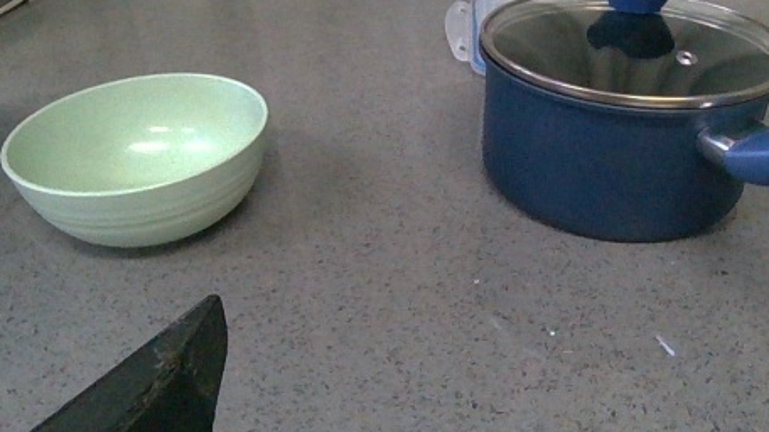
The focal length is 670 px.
(1) how far do the fingers have to go forward to get to the green bowl located at x=135, y=162
A rough figure will do.
Solution: 285 millimetres.
(2) what's the side-to-side gap from the fingers to the green bowl located at x=135, y=162
A rough figure will do.
Solution: Left 195 millimetres.
